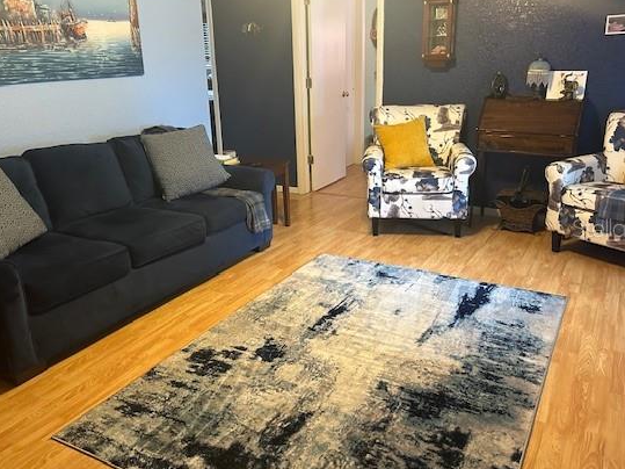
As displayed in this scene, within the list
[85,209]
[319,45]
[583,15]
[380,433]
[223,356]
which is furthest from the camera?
[319,45]

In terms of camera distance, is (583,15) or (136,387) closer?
(136,387)

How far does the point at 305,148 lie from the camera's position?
5.59m

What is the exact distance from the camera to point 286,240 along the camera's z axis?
4.36 meters

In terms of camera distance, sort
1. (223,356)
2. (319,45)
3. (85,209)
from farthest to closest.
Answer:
(319,45) > (85,209) > (223,356)

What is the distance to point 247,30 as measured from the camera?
544 centimetres

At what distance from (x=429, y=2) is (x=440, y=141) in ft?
3.62

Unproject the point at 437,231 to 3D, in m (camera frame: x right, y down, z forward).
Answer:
(0.97, -0.02, 4.54)

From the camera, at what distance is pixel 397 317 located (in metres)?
3.05

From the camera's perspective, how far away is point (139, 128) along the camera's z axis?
4.15 m

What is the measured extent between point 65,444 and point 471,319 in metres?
1.96

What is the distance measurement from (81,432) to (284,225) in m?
2.76

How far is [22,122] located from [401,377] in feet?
8.46

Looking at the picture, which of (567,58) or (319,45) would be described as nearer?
(567,58)

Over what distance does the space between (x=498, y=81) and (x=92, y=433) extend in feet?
12.2

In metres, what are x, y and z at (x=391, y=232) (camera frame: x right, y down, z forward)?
(0.61, -0.01, 4.53)

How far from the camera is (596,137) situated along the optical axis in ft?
14.3

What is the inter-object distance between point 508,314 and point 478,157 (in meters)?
1.98

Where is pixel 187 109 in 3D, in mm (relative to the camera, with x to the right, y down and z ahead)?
(-986, -982, 4579)

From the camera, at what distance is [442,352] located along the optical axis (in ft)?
8.88

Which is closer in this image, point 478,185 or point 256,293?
point 256,293

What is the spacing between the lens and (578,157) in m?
4.13

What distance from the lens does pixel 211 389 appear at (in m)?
2.45
